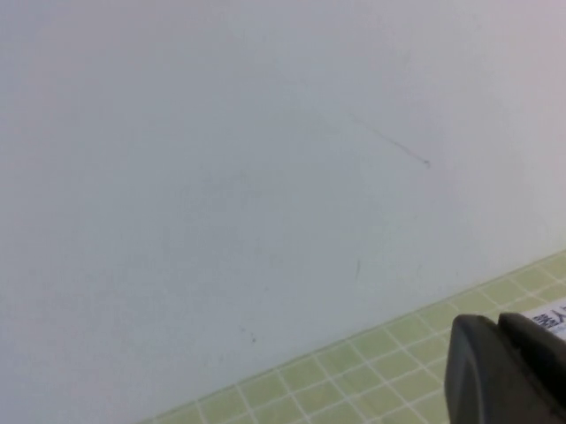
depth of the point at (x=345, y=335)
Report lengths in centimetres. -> 67.4 cm
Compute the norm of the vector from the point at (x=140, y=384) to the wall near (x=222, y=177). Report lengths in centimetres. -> 24.9 cm
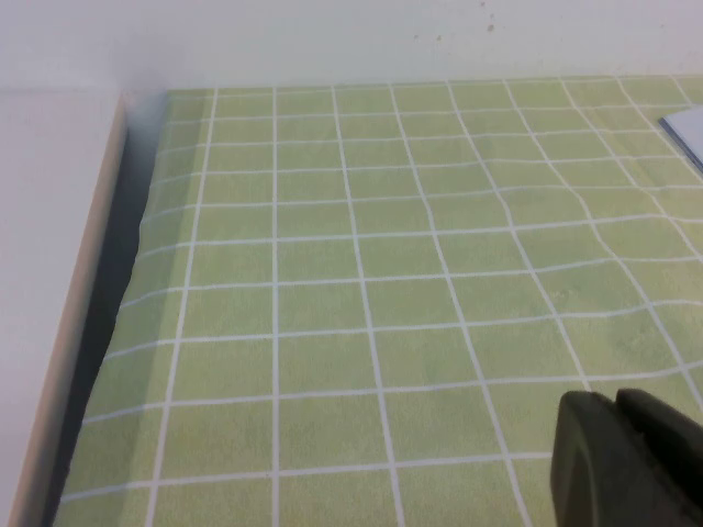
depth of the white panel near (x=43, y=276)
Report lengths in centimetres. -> 39.2 cm
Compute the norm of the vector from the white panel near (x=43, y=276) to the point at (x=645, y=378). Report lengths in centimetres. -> 33.4 cm
